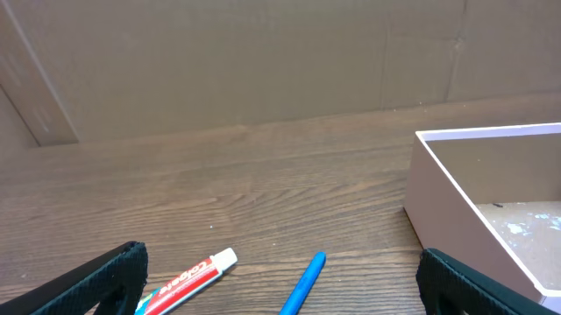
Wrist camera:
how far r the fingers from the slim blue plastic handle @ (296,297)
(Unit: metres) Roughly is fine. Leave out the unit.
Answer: 0.18
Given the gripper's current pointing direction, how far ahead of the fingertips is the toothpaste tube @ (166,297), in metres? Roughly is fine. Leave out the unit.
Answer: 0.10
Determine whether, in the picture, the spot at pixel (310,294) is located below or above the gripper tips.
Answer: below
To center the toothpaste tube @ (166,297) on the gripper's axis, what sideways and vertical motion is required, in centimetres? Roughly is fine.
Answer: left: 10 / down: 16
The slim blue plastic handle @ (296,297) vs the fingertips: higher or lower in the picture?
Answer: lower
